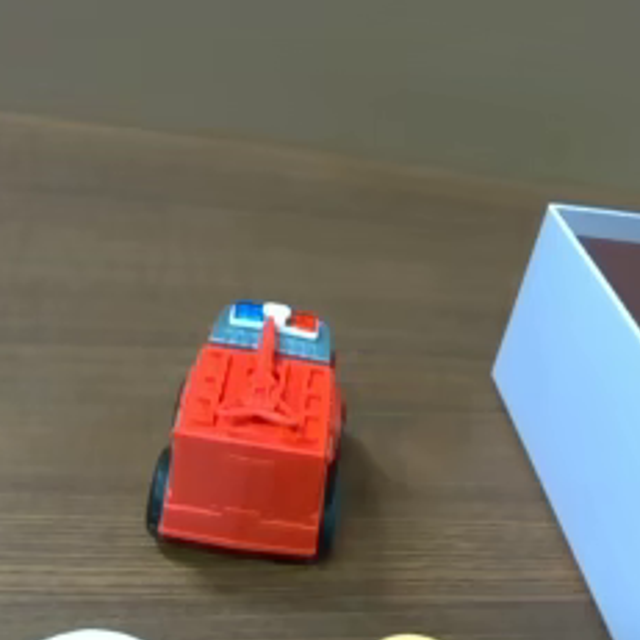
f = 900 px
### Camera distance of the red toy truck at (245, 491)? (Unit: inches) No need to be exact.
Roughly 11 in from the viewpoint.

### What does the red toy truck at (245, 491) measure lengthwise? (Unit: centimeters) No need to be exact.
Approximately 8 cm.

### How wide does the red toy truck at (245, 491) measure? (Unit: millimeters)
50 mm or so.

